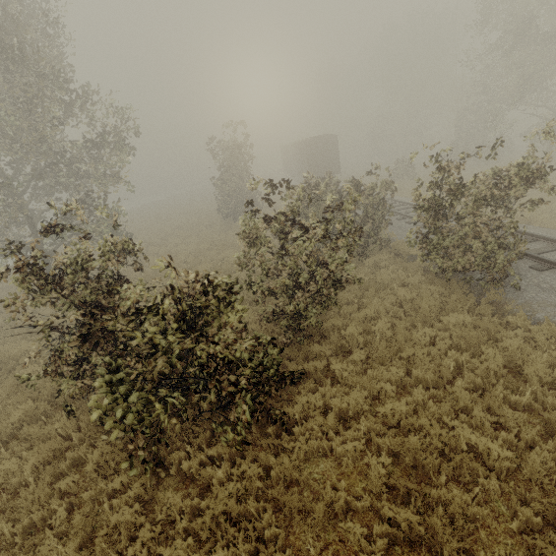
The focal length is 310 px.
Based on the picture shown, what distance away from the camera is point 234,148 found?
25.6m

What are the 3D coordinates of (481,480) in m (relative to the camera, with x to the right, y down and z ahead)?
(3.08, 3.06, 4.53)

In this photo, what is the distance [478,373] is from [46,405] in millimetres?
10047

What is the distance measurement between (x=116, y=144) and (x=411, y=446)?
17.0 meters

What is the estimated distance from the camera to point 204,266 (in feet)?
50.9

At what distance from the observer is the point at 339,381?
23.0 ft

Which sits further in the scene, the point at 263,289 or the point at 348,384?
the point at 263,289

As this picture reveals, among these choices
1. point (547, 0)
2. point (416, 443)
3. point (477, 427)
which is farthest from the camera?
point (547, 0)

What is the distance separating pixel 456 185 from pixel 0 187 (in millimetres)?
15861

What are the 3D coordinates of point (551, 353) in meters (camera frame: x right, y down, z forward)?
(5.71, 1.58, 6.31)

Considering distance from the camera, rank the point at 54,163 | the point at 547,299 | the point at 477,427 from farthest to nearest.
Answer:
the point at 54,163 > the point at 547,299 > the point at 477,427

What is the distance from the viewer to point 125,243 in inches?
247

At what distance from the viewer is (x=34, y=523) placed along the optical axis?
5.43m

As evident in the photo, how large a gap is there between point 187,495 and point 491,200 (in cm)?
962

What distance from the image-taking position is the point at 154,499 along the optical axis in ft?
17.6

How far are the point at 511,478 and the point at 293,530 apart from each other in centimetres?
343

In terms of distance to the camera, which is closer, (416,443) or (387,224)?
(416,443)

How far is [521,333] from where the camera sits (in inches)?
281

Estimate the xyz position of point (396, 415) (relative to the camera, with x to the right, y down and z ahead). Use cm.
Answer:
(222, 258, 573)

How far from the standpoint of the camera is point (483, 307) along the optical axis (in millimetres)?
8324

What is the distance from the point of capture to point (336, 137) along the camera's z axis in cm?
3185

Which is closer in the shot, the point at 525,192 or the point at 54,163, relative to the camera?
the point at 525,192
